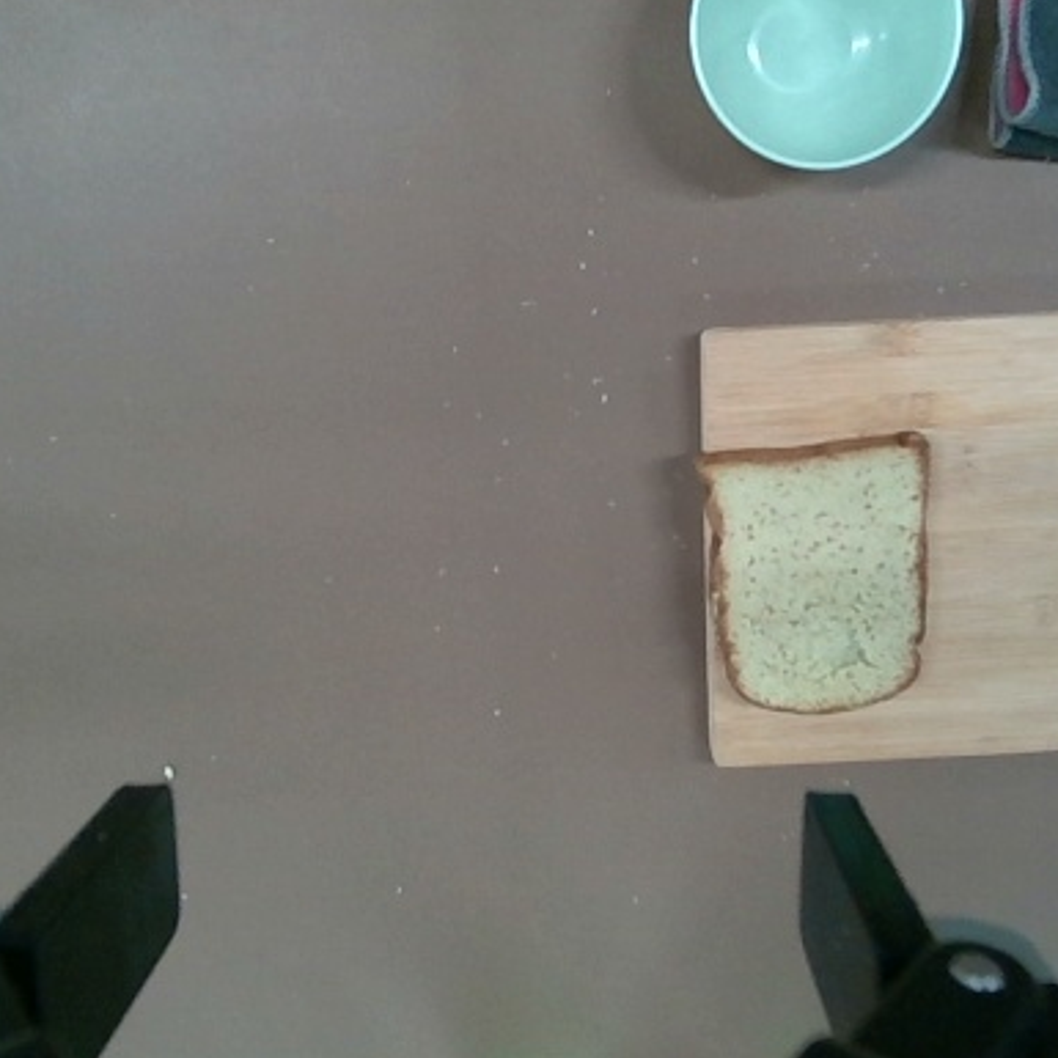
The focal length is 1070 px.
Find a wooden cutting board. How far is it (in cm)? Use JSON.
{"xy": [1042, 633], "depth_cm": 55.9}
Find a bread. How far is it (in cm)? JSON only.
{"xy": [817, 529], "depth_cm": 52.9}
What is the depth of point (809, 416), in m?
0.536
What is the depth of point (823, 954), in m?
0.135
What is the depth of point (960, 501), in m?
0.545
